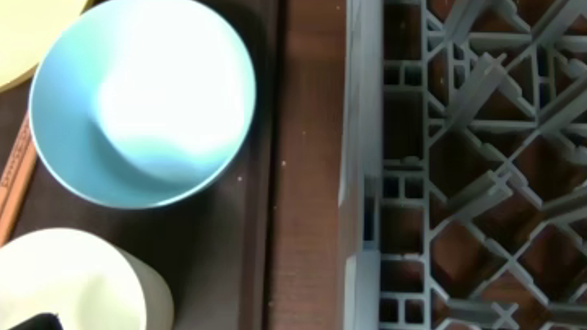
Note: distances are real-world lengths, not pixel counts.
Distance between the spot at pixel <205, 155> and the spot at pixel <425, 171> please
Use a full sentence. The spot at pixel <205, 155> and the spot at pixel <425, 171> sit about 5.0in from each other.
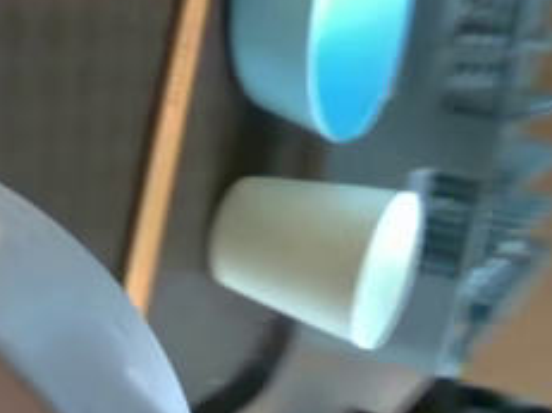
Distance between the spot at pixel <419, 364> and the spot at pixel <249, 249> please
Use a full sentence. The spot at pixel <419, 364> and the spot at pixel <249, 249> sit about 7.4in from each other.
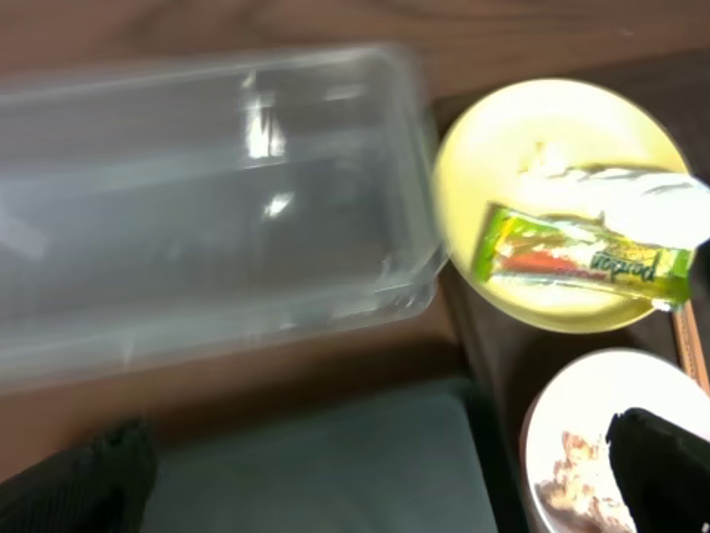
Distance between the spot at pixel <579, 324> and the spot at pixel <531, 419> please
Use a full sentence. The spot at pixel <579, 324> and the spot at pixel <531, 419> sit about 3.0in from each other.
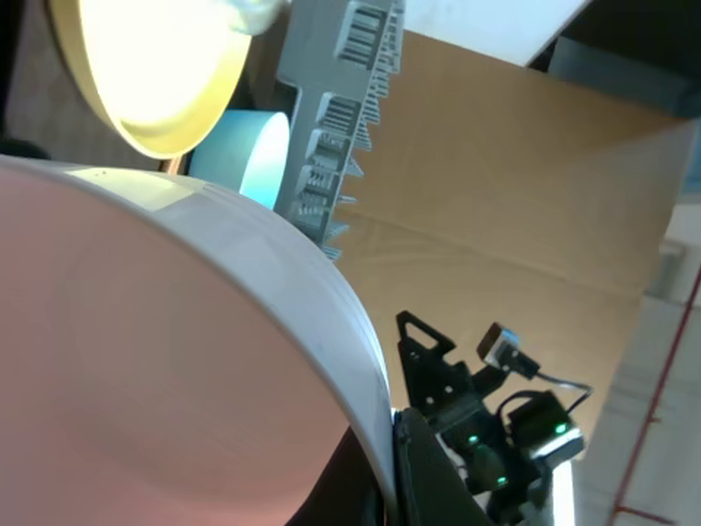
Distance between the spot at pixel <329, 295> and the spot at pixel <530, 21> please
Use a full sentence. The spot at pixel <329, 295> and the spot at pixel <530, 21> sit about 38.6in from each other.
